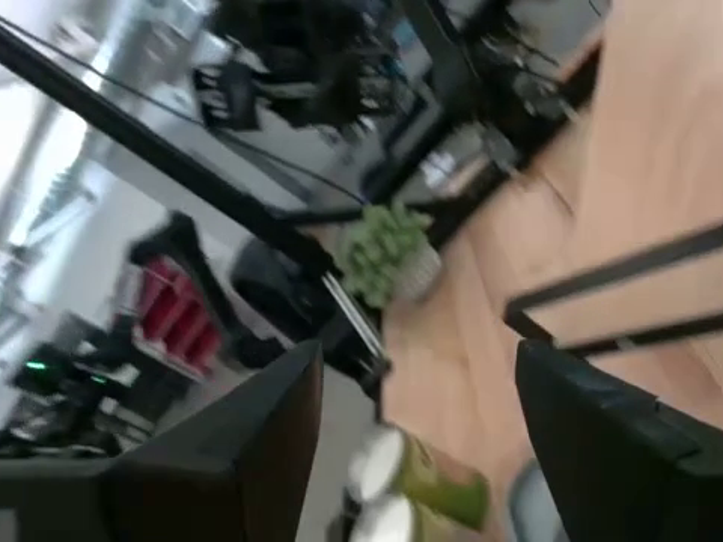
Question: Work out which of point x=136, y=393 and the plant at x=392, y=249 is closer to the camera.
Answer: The plant at x=392, y=249.

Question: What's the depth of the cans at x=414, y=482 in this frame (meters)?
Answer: 0.365 m.

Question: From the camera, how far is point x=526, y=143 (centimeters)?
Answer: 68.6 cm.

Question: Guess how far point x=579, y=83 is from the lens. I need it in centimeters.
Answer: 66.0 cm.

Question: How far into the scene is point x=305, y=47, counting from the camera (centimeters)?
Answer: 43.3 cm.

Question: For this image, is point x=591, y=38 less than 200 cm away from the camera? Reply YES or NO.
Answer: YES.

